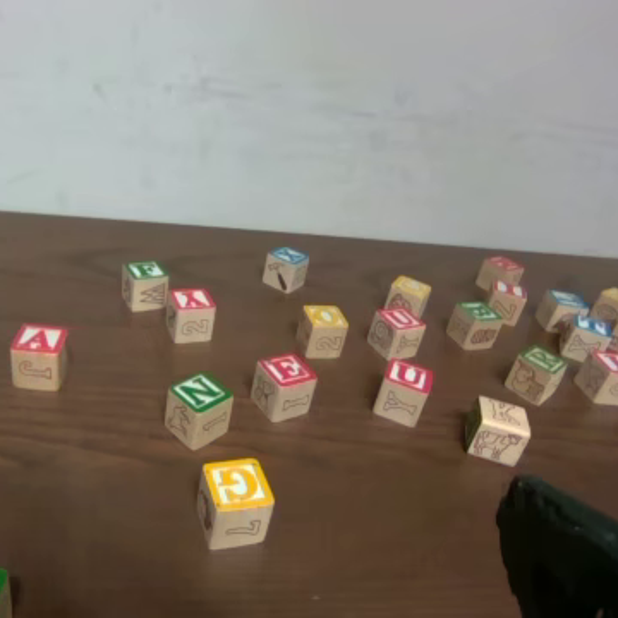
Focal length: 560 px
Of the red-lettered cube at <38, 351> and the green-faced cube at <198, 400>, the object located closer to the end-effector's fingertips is the green-faced cube.
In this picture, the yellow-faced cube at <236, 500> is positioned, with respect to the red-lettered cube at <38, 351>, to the right.
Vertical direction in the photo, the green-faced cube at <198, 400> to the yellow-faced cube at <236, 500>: down.
